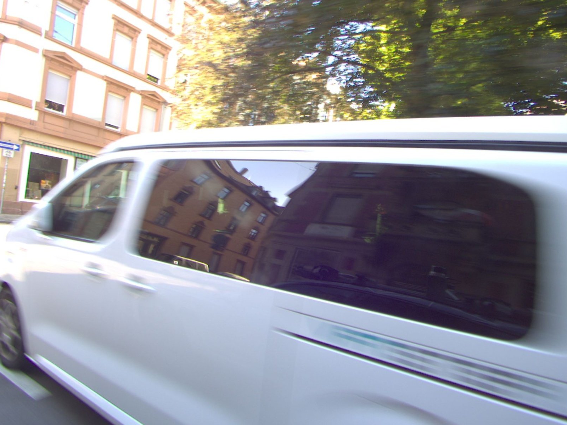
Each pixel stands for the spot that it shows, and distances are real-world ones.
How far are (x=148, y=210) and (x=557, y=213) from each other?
6.29ft

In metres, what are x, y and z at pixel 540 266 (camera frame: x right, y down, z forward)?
(0.74, 0.15, 1.00)

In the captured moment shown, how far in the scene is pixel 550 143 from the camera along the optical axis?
41.1 inches

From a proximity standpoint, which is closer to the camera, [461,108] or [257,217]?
[461,108]

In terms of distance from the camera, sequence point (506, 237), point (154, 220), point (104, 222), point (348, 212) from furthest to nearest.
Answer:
point (104, 222)
point (154, 220)
point (348, 212)
point (506, 237)

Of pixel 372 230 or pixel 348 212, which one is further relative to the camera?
pixel 348 212

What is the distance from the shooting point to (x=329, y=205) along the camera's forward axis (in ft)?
5.14

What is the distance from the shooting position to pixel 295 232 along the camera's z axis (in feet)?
4.57

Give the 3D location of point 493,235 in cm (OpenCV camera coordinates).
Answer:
(67, 7, 112)

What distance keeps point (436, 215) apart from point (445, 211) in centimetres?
3

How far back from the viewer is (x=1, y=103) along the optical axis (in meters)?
15.6

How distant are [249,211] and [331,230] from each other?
1.33ft

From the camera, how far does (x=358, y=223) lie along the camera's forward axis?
131 cm

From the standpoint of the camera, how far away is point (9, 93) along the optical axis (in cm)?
1574

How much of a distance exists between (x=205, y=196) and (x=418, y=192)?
101 cm

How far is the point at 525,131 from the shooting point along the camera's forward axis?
117cm

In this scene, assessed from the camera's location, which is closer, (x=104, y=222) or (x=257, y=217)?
(x=257, y=217)

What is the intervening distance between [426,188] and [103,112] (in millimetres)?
21096

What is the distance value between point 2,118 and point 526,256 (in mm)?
19836

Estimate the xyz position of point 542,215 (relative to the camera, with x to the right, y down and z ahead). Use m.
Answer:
(0.77, 0.01, 1.04)

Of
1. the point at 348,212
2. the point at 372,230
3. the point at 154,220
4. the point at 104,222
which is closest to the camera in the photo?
the point at 372,230

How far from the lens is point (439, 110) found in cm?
125

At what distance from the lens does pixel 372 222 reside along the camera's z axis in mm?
1291
